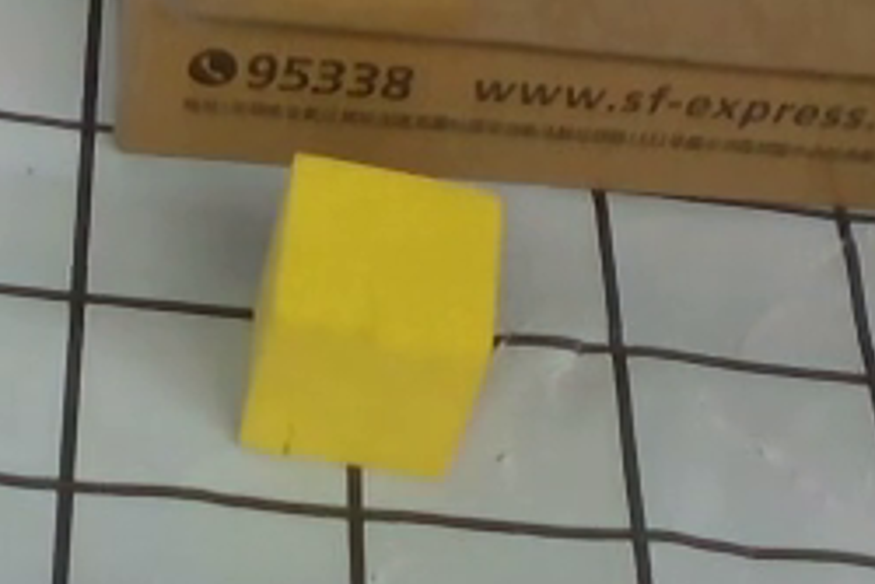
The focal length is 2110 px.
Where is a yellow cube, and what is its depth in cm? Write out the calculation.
Location: (376, 316)
Edge pixels: (355, 462), (397, 175)
Span in pixels = sqrt((397 - 355)**2 + (462 - 175)**2) = 290 px
Physical span ~ 4.8 cm
Distance from the camera = focal length * physical span / span in pixels = 2110 * 4.8 / 290 = 34.9 cm
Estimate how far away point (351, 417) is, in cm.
35.0
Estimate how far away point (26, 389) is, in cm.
35.9
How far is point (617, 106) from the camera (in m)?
0.380
